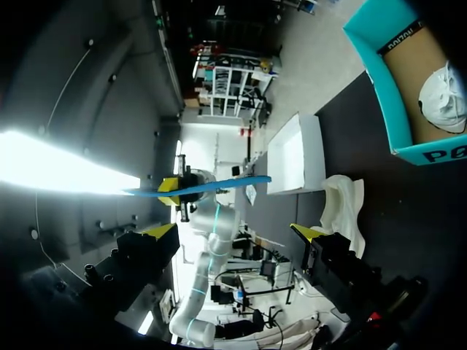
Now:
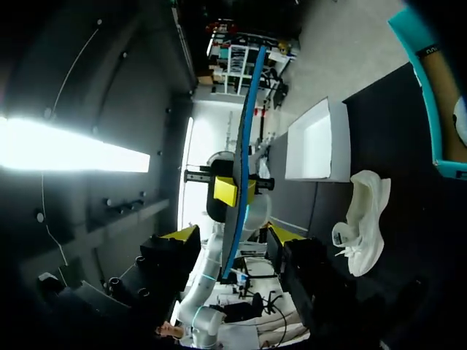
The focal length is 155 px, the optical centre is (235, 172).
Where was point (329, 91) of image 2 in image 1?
[308, 105]
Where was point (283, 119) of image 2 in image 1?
[268, 137]
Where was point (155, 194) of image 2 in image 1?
[146, 217]
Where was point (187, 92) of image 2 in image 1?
[174, 115]
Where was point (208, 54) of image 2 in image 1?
[194, 76]
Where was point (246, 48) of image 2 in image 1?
[230, 69]
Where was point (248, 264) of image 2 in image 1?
[244, 282]
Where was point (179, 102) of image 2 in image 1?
[167, 125]
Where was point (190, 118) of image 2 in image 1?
[178, 141]
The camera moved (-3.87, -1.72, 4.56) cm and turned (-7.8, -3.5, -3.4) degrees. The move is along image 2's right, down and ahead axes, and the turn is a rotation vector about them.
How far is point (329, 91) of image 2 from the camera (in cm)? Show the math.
Same point in image 1: (308, 105)
Lens distortion: too large to triangulate
Depth by eye ≈ 152.4 cm
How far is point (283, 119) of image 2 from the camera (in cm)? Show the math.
Same point in image 1: (268, 137)
Lens distortion: small
Without the rotation = (268, 137) rotated by (7.8, 3.5, 3.4) degrees = (282, 116)
Disparity in y = 116 − 119 = -3 px, too small to triangulate
Depth by eye ≈ 328.0 cm
